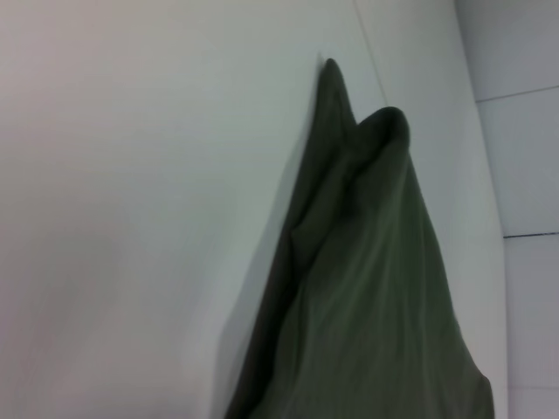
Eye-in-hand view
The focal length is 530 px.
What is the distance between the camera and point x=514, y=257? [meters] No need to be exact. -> ~1.24 metres
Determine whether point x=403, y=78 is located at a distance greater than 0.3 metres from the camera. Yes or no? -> Yes
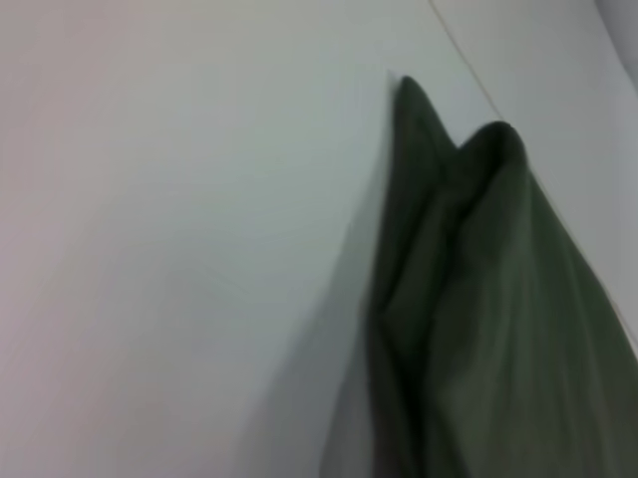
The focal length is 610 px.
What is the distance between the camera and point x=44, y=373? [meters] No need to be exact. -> ~0.13 metres
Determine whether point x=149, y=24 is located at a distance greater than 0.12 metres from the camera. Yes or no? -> Yes
